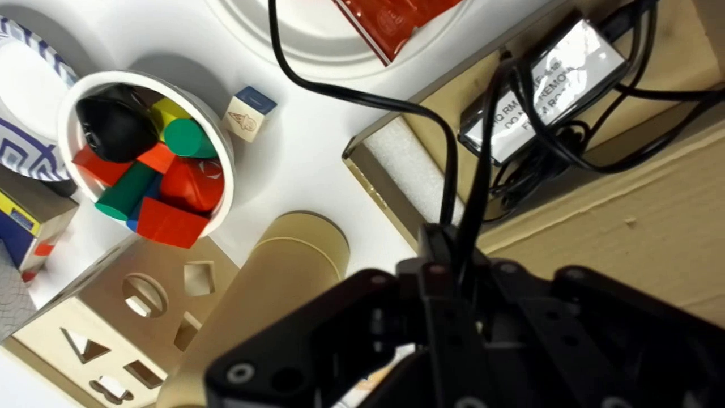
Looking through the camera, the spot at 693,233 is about twenty-nine centimetres away.
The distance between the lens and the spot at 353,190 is forty centimetres.
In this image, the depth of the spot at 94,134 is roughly thirty centimetres.
